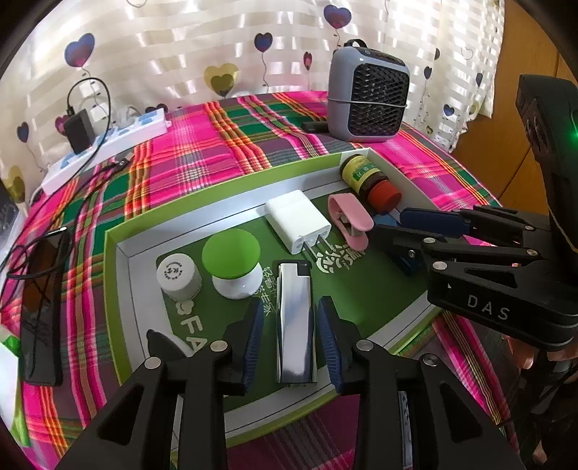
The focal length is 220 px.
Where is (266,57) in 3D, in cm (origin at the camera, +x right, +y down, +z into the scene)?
(-4.2, -37.2, 32.2)

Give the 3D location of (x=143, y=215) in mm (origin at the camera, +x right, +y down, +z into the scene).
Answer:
(-99, -21, 128)

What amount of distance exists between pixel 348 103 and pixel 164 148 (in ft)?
0.780

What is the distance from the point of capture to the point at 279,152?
0.234 metres

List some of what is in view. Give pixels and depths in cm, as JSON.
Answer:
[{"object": "silver lighter", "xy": [294, 322], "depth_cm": 11.9}, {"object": "green-rimmed box tray", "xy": [119, 231], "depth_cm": 12.4}, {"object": "white cap", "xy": [177, 271], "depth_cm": 12.2}, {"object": "pink clip", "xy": [349, 217], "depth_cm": 15.0}, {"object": "red cap", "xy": [384, 197], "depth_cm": 16.7}, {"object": "grey fan heater", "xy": [369, 98], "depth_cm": 20.8}]

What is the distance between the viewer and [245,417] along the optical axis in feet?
0.301

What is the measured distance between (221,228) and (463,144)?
3.377 feet

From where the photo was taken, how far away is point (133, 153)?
240 millimetres

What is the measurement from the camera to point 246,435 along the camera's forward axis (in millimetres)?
67

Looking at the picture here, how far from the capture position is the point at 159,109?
283mm

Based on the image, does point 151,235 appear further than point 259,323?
Yes

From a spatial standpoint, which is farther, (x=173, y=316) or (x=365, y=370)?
(x=173, y=316)

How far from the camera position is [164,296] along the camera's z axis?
0.130m

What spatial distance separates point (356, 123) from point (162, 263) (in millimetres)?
250

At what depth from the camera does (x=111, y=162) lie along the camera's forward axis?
0.760 feet

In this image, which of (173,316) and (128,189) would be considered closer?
(173,316)

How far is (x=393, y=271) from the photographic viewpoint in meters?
0.153

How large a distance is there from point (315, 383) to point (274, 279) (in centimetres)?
7.1
